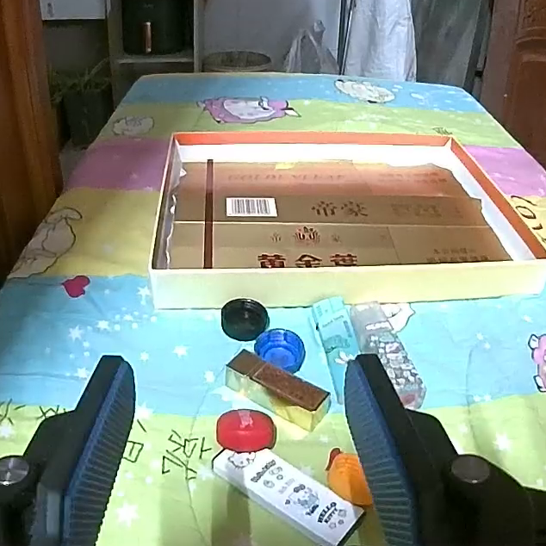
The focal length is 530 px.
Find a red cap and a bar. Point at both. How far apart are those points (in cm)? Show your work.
Red cap: at (246, 430), depth: about 25.3 cm
Bar: at (279, 391), depth: about 27.9 cm
Gap in the image plane: about 2.2 cm
Depth gap = 27.9 - 25.3 = 2.6 cm
Total distance = sqrt(gap in the image plane^2 + depth gap^2) = sqrt(2.2^2 + 2.6^2) = 3.4 cm
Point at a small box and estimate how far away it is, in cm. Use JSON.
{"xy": [289, 494], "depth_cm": 23.0}
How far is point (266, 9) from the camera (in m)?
2.21
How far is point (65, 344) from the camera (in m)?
0.32
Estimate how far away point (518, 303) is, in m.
0.36
